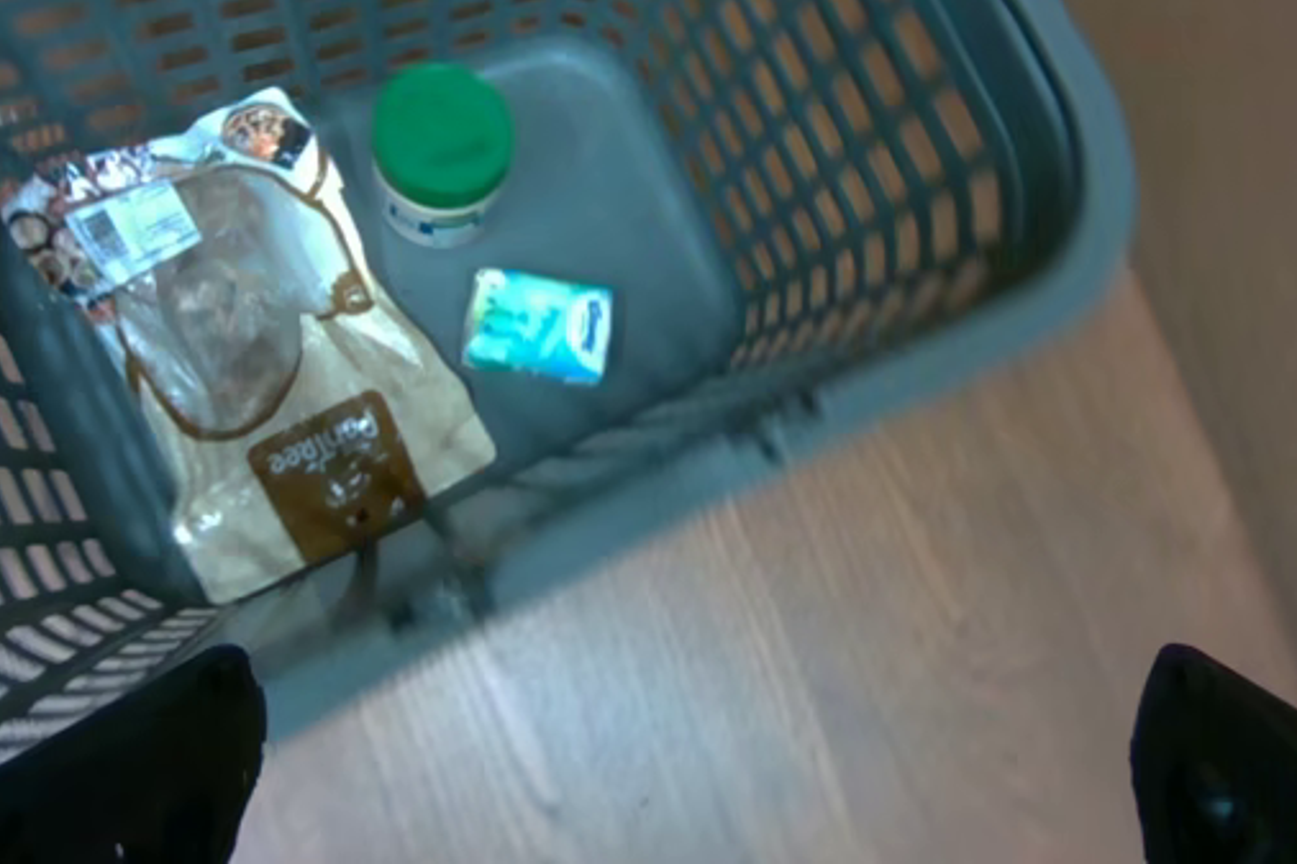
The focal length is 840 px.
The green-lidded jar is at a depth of fifteen inches.
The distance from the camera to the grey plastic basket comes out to fifteen inches.
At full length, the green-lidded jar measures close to four inches.
